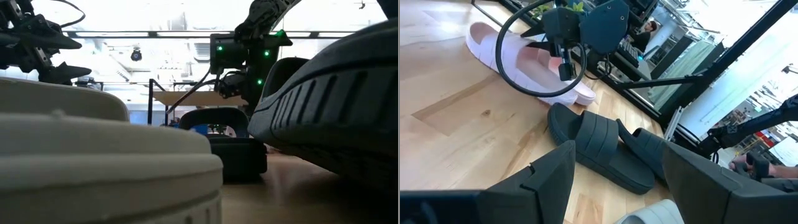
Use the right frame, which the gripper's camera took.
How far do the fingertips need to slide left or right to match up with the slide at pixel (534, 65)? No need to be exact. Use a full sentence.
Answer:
With respect to the gripper tips, the lateral displacement of the slide at pixel (534, 65) is 15 cm to the left.
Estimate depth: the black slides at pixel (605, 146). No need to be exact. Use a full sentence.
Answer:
Judging by eye, the black slides at pixel (605, 146) are 33 cm from the camera.
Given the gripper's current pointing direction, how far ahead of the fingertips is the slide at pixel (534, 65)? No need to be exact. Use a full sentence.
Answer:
The slide at pixel (534, 65) lies ahead of the gripper tips, along the gripper axis, by 34 cm.
